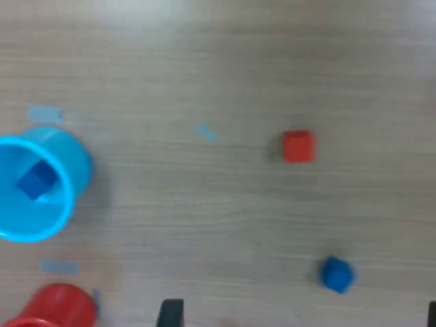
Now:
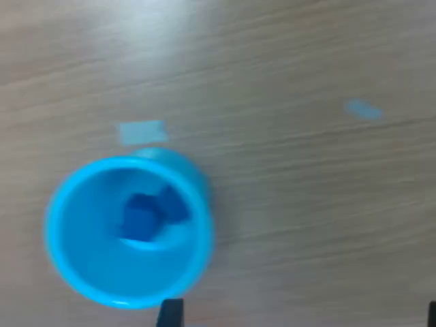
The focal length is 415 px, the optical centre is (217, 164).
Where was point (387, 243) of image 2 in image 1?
[216, 225]
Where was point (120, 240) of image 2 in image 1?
[19, 191]
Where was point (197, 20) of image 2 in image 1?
[98, 42]
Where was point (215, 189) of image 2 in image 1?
[98, 167]
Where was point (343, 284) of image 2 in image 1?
[182, 249]
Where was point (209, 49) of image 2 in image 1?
[104, 65]
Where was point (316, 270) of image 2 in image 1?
[164, 236]
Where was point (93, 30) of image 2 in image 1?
[17, 32]
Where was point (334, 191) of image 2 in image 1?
[184, 183]
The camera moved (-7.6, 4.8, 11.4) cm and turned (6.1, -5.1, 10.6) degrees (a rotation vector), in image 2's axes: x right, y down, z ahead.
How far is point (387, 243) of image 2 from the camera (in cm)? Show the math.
In image 1: (216, 225)
Lens distortion: small
Without the rotation = (216, 225) rotated by (-6.1, 5.1, -10.6) degrees = (269, 267)
Shift in x = 269 - 387 = -118 px
Pixels from centre = 269 - 217 = 52 px
Depth = (focal length · move right - pixels from centre · move ahead) / shift = (415 · (-7.6) - 52 · 11.4) / (-118) = (-3154 - 592.8) / (-118) = -3746.8 / (-118) = 31.8 cm
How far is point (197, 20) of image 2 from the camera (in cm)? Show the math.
In image 1: (98, 42)
Lens distortion: small
Without the rotation = (98, 42) rotated by (-6.1, 5.1, -10.6) degrees = (124, 110)
Shift in y = 110 - 20 = 90 px
Pixels from centre = 110 - 164 = -54 px
Depth = (focal length · move down - pixels from centre · move ahead) / shift = (415 · 4.8 - (-54) · 11.4) / 90 = (1992 - (-615.6)) / 90 = 2607.6 / 90 = 29.0 cm
